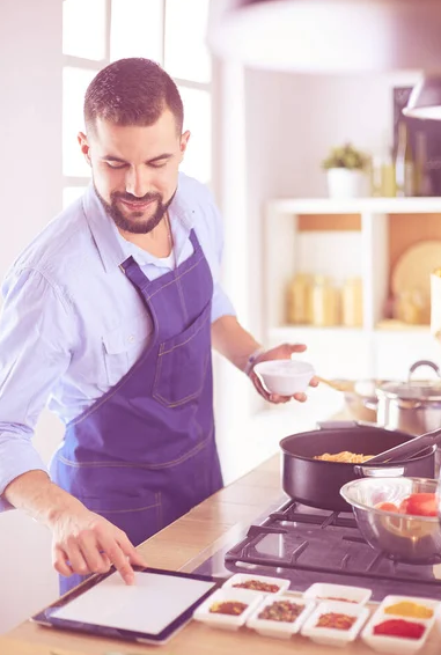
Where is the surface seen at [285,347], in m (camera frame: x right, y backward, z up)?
(0.17, -2.45, -0.05)

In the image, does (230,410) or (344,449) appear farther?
(230,410)

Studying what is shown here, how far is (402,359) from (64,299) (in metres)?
2.91

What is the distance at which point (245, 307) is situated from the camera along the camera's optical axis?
449 cm

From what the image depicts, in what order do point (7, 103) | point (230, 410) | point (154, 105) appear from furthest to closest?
point (230, 410), point (7, 103), point (154, 105)

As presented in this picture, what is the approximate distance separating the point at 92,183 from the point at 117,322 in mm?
327

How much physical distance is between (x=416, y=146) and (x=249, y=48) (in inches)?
142

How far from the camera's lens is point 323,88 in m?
4.85

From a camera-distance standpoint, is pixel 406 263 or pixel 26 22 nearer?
pixel 26 22

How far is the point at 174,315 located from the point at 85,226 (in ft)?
0.97

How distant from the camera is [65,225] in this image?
6.81 ft

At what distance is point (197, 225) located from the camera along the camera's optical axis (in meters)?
2.46

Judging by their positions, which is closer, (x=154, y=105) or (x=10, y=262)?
(x=154, y=105)

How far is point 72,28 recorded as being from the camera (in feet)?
10.8

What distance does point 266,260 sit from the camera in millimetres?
4611

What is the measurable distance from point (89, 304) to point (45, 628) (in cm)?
80

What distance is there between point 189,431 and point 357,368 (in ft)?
8.64

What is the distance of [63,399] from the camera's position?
212cm

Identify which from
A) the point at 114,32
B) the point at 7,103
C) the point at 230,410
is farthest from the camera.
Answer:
the point at 230,410

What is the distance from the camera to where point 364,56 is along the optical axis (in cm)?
118

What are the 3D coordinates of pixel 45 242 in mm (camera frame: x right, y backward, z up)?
(-378, -2026, 184)

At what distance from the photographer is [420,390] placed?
2.50m

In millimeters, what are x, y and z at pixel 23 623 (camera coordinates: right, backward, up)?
(-295, -1410, -443)
